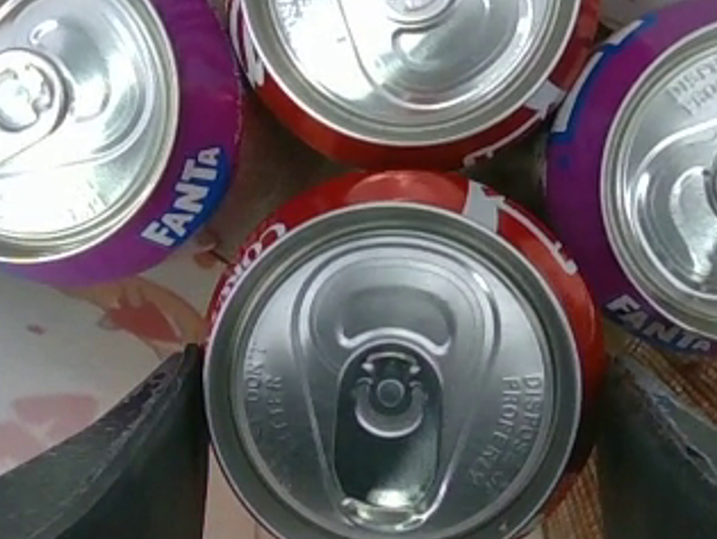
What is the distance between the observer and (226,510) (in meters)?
0.157

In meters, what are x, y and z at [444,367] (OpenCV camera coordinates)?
(0.012, 0.014, 0.125)

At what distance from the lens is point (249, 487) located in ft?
0.422

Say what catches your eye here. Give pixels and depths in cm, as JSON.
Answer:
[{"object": "red can", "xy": [394, 376], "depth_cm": 12.5}]

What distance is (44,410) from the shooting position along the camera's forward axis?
16.6 centimetres

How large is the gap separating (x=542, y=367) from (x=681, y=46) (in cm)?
5.5

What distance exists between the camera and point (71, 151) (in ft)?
0.461

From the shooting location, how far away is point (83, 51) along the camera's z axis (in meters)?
0.139

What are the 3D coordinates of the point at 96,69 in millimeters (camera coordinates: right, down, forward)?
(-40, -31, 139)

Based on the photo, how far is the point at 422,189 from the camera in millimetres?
126

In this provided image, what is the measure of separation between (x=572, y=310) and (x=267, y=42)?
62 millimetres

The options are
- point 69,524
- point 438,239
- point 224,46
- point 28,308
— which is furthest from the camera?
point 28,308

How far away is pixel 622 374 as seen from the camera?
5.20 inches

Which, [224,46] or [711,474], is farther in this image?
[224,46]

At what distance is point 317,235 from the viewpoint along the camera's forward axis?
12.5cm

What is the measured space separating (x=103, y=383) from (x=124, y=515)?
0.288 feet
